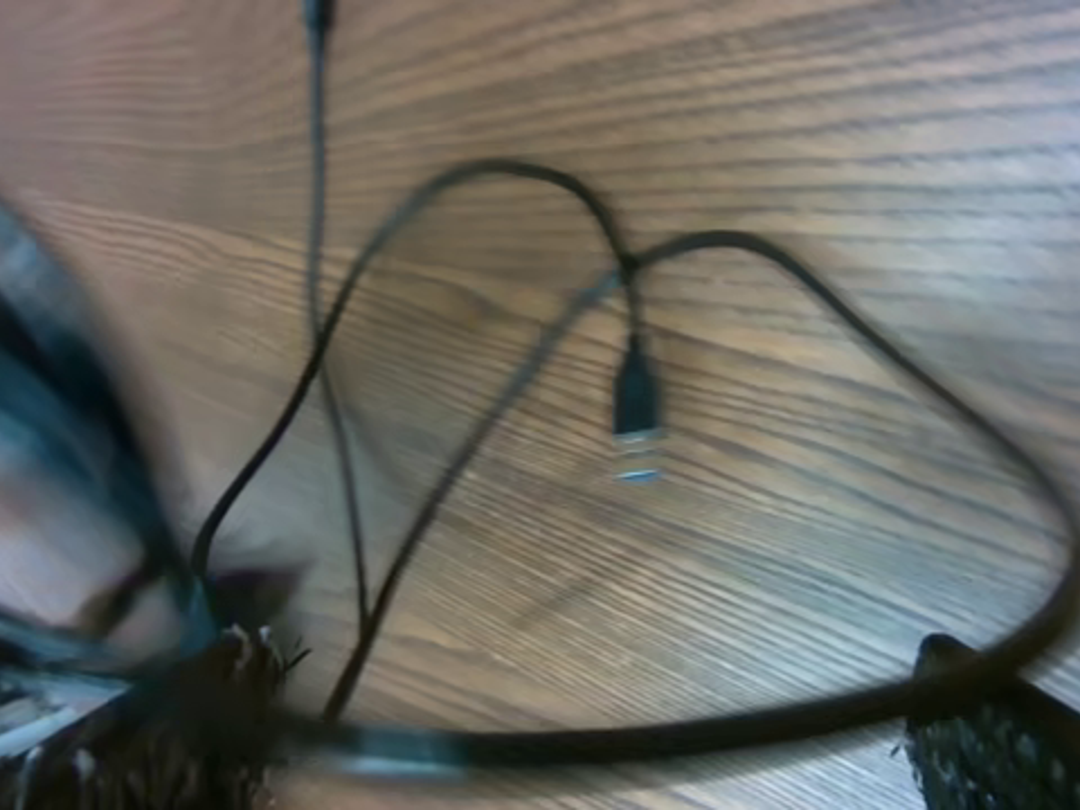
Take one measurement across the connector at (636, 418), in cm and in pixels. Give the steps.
Actual size ≈ 5.2 cm
Endpoints: (636, 336), (636, 480)
Apparent size = 480 − 336 = 144 px
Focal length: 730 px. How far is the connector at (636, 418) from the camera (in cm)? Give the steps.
Depth = focal length × actual size ÷ apparent size = 730 × 5.2 ÷ 144 = 26.4 cm
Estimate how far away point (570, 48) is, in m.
0.26
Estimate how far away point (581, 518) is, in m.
0.28
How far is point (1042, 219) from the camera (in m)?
0.18
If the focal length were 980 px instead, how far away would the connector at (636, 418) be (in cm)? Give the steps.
Depth = focal length × actual size ÷ apparent size = 980 × 5.2 ÷ 144 = 35.4 cm
